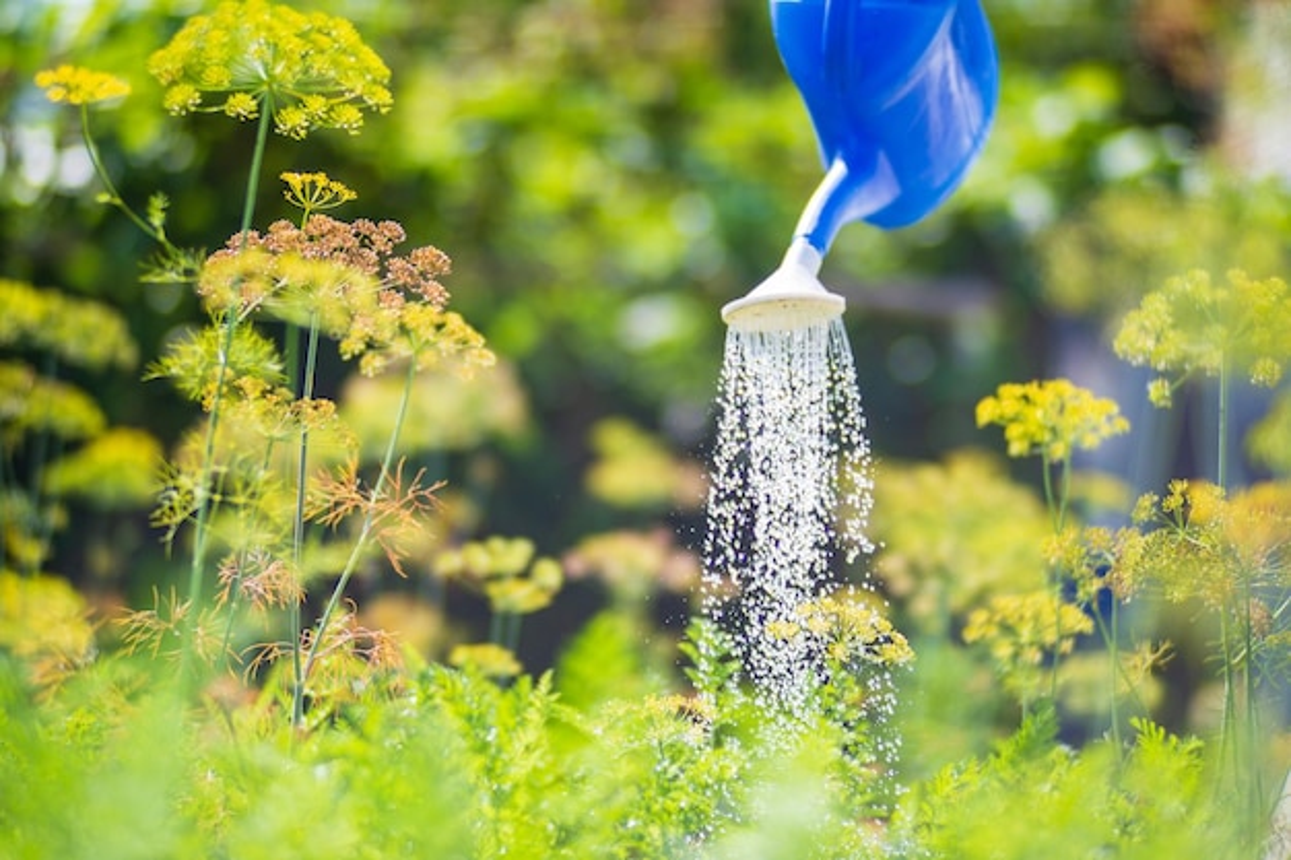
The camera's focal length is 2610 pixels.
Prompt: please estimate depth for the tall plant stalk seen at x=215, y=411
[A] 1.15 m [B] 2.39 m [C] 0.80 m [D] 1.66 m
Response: D

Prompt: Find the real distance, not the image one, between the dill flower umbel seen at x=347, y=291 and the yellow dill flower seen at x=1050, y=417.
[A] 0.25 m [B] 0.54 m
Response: B

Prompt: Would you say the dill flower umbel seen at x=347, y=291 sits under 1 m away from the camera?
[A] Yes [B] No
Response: B

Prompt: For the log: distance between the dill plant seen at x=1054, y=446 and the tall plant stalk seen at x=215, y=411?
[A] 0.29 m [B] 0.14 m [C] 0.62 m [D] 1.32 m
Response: C

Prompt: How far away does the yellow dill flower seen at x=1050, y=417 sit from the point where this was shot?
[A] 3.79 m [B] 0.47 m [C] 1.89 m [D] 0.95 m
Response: C

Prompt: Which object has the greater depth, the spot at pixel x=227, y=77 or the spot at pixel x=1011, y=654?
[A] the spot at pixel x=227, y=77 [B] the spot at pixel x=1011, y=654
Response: B

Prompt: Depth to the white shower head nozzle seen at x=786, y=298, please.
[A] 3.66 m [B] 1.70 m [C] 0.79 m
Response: B

